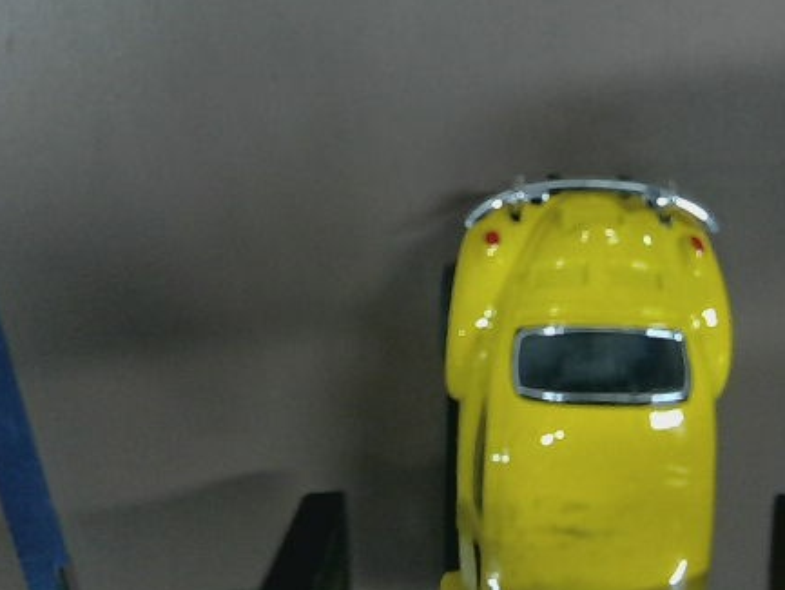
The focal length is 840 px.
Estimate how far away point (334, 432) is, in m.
0.165
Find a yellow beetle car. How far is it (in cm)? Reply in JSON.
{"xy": [590, 342], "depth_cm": 12.6}
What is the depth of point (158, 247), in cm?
15.5
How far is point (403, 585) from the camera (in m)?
0.174
